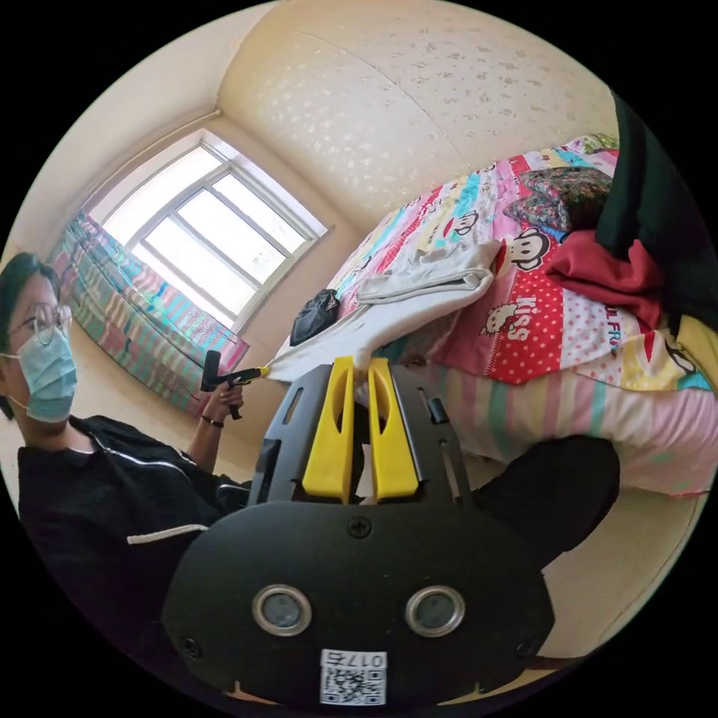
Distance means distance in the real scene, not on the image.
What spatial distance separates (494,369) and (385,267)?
0.732m

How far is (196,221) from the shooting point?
4.031ft

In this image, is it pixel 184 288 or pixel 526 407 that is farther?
pixel 184 288

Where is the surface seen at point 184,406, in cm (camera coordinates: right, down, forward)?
(-123.6, 27.5, 116.1)

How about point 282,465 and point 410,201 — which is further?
point 410,201

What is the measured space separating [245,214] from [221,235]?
1.062ft

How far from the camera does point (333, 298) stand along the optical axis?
0.935m

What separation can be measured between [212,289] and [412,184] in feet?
5.963

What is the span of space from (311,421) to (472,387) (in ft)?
0.958

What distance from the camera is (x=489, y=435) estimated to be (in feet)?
0.908

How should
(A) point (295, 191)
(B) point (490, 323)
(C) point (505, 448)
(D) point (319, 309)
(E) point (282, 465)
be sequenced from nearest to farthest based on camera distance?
(E) point (282, 465) < (C) point (505, 448) < (B) point (490, 323) < (D) point (319, 309) < (A) point (295, 191)

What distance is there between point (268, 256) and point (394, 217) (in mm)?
1153

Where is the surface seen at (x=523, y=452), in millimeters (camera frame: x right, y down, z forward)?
(252, 130, 249)

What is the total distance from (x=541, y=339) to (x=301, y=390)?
328mm

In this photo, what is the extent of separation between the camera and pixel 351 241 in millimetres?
1880

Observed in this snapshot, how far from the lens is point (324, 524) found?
0.147 ft

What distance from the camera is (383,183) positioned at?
134.5 cm

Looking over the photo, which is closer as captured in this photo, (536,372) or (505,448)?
(536,372)

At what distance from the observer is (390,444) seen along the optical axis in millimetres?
72

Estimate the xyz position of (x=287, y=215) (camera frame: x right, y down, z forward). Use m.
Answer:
(-0.714, -1.499, 1.693)

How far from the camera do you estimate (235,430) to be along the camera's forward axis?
1435 mm

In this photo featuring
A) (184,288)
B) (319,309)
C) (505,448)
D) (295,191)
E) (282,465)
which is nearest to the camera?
(282,465)

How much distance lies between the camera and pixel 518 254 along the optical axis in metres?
0.362
